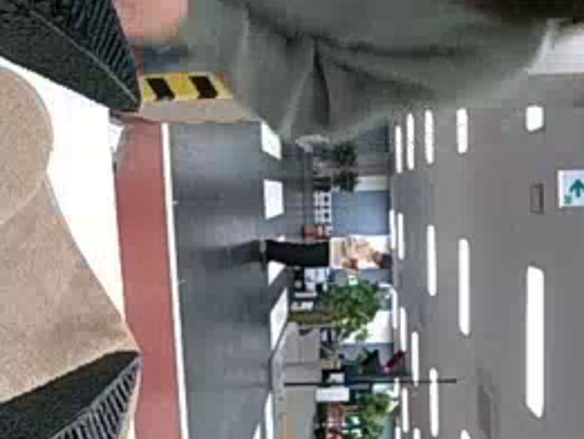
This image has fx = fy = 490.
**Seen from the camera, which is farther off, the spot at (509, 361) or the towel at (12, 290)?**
spot at (509, 361)

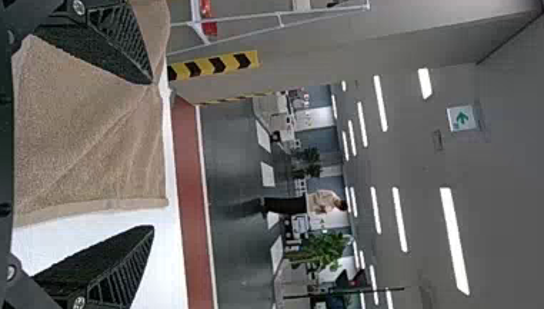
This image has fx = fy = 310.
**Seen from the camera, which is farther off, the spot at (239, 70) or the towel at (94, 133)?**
spot at (239, 70)

